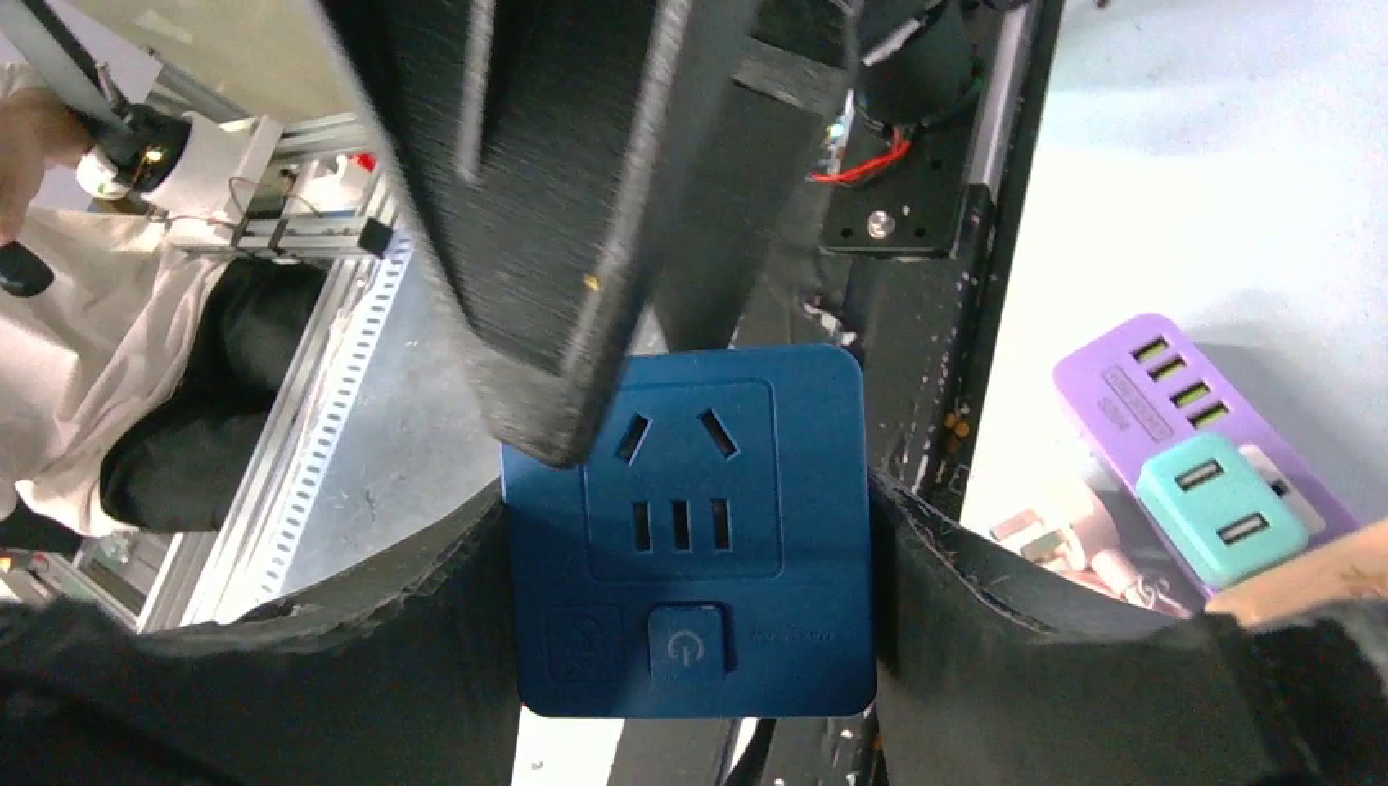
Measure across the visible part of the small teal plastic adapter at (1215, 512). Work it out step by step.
Physical size ≈ 3.1 cm
Edge pixels: (1174, 545), (1261, 476)
Size in the image = sqrt((1261 - 1174)^2 + (545 - 476)^2) = 111 px
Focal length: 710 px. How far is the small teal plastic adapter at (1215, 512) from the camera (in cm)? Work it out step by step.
Depth = focal length * physical size / size in the image = 710 * 3.1 / 111 = 19.8 cm
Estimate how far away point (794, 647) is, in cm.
10.8
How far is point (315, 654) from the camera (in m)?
0.061
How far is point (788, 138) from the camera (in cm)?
16.5
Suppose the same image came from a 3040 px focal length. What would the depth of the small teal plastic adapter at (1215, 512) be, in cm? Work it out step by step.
Depth = focal length * physical size / size in the image = 3040 * 3.1 / 111 = 84.9 cm
